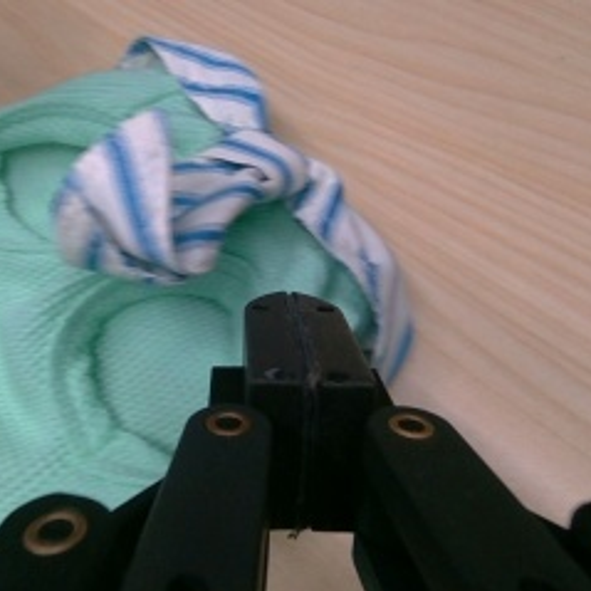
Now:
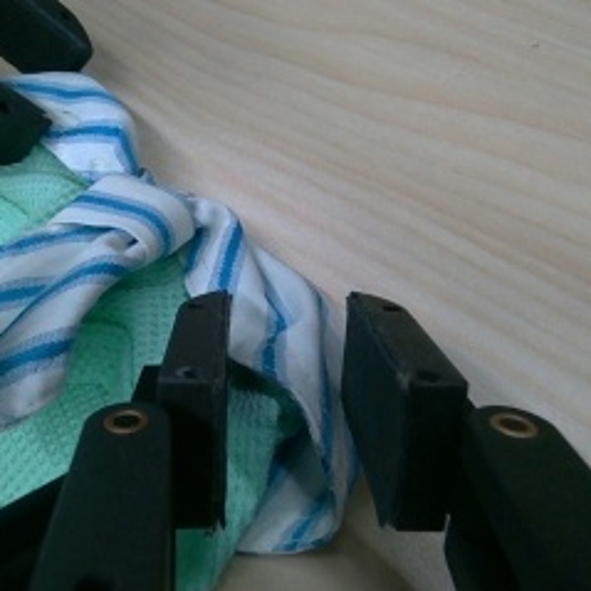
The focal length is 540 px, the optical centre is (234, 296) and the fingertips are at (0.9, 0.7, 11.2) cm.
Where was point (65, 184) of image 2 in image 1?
[211, 129]
